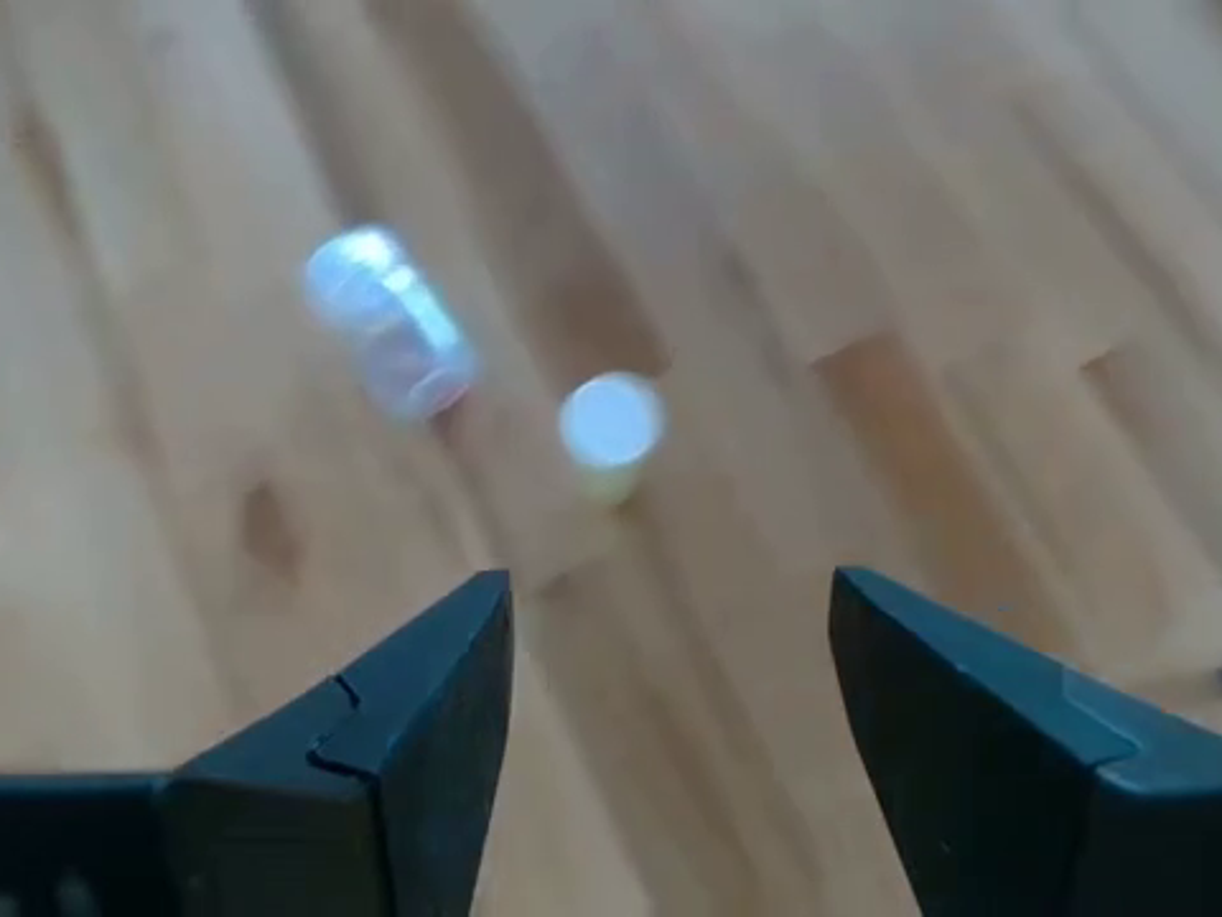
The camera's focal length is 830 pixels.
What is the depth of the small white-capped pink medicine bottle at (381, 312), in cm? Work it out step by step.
True span ≈ 6.7 cm
Edges: (332, 241), (446, 406)
Apparent span = √((446 - 332)² + (406 - 241)²) = 201 px
Distance from the camera = focal length × true span / apparent span = 830 × 6.7 / 201 = 27.7 cm
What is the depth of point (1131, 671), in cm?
27.6
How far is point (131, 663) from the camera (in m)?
0.27
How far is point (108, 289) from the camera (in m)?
0.30
